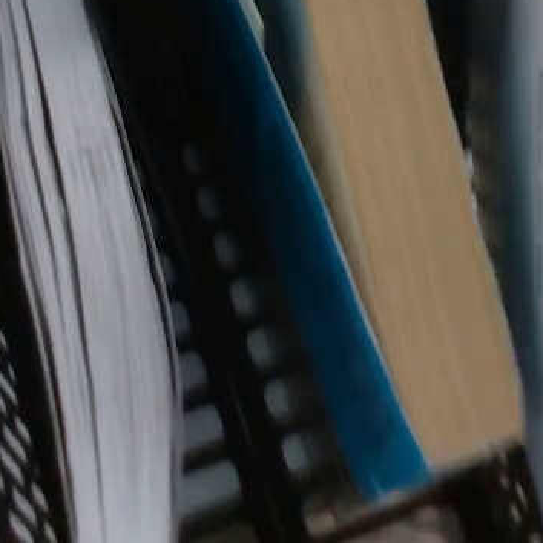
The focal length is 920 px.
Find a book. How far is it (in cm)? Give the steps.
Position in the image: (91, 270)
Edges: (8, 183), (131, 161)
Size in pixels = √((131 - 8)² + (183 - 161)²) = 125 px
True size ≈ 2.2 cm
Depth = focal length · true size / size in pixels = 920 · 2.2 / 125 = 16.2 cm
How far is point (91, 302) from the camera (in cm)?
16.0
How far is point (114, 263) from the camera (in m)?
0.163
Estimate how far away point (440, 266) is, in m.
0.171
